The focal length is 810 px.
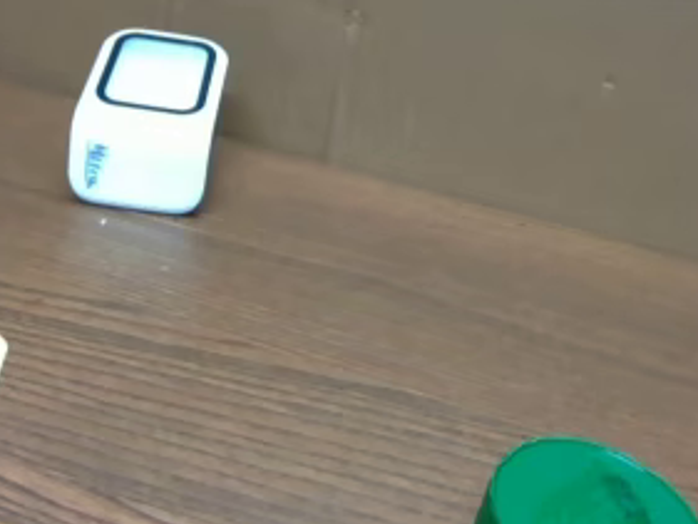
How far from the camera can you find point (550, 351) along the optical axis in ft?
1.545

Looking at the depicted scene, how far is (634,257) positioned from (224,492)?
1.244ft

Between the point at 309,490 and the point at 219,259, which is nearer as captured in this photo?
the point at 309,490

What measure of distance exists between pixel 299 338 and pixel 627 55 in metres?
0.308

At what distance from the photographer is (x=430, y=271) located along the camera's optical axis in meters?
0.528

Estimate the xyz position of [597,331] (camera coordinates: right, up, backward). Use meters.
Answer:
(0.151, -0.042, -0.499)

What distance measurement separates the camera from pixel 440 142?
619mm

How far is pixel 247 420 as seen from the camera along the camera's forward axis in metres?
0.378

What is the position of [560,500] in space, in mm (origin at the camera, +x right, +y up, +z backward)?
(62, -69, -243)

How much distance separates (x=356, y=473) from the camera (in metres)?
0.362

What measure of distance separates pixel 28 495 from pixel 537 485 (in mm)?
197

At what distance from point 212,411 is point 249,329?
0.225 ft

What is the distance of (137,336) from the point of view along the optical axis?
419mm

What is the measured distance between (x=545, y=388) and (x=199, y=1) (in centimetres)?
40.0

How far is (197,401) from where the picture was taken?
15.12 inches

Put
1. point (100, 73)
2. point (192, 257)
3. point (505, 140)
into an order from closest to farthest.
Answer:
point (192, 257) → point (100, 73) → point (505, 140)

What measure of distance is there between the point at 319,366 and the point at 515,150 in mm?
268

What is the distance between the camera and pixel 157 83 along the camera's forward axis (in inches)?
21.11

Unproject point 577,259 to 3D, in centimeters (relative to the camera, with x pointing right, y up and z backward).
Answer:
(16.2, 0.3, -57.7)

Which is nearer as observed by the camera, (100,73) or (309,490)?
(309,490)

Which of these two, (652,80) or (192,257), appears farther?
(652,80)

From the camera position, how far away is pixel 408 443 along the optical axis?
0.386 meters

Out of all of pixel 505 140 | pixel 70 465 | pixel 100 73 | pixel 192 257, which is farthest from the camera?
pixel 505 140
